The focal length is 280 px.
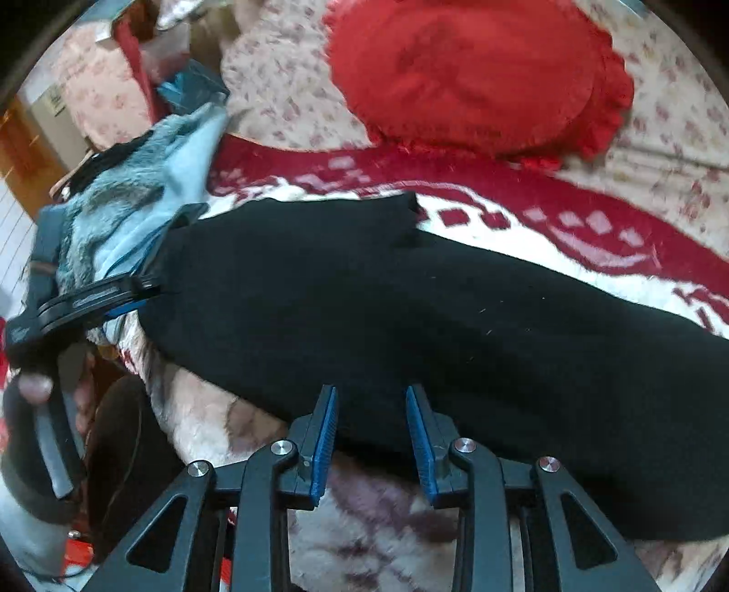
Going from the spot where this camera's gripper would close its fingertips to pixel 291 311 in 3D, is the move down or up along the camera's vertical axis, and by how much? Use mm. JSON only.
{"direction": "up", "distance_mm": 42}

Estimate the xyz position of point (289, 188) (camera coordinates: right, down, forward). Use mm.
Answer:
(-88, -151, 286)

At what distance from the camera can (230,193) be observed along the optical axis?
0.38 m

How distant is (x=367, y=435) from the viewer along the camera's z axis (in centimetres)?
12.0

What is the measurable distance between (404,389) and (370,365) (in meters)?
0.02

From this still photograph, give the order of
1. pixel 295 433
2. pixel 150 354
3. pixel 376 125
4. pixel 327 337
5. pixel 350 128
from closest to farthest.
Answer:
pixel 295 433 < pixel 327 337 < pixel 150 354 < pixel 376 125 < pixel 350 128

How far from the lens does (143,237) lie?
0.33m

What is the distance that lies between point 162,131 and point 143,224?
9.07 inches

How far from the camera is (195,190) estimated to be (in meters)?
0.38

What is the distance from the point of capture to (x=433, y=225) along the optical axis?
0.19 metres

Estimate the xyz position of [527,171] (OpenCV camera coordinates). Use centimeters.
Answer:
(15.8, -14.7, 21.5)

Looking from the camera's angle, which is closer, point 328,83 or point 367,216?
point 367,216

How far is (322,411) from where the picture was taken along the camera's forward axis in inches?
3.82

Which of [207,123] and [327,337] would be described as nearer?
[327,337]

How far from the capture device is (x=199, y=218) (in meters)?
0.35

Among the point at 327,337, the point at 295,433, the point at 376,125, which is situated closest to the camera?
the point at 295,433

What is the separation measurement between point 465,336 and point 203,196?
0.47 m

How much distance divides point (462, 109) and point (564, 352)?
0.30m

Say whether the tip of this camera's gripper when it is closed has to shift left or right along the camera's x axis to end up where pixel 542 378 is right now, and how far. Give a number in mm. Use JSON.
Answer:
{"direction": "right", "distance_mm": 76}

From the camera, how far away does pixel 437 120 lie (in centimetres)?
28.0

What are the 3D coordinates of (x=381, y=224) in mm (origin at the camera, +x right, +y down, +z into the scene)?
(9, -59, 166)

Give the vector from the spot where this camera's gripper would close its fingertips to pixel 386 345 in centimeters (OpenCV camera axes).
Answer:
(0.8, -2.5, 0.5)

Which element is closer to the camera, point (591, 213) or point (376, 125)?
point (591, 213)

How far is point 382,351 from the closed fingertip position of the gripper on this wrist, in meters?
0.02

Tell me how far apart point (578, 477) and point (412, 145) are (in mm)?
414

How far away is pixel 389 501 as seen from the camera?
111mm

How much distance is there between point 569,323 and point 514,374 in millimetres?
40
